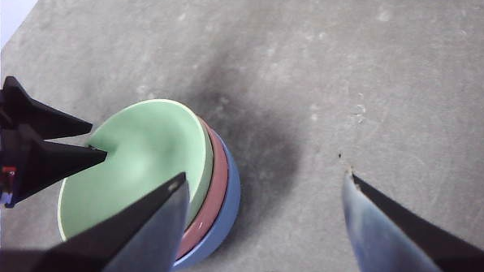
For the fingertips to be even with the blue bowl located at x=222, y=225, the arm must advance 15.1 cm.
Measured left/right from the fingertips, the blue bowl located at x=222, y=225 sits 3.8 cm to the left.
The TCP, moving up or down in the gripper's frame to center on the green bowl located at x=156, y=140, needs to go 9.1 cm down.
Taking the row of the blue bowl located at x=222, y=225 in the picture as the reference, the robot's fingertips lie above it.
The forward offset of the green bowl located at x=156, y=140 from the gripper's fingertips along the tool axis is 22.3 cm.
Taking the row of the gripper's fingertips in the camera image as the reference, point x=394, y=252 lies below it.
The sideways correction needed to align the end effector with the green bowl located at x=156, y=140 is 11.2 cm to the left.
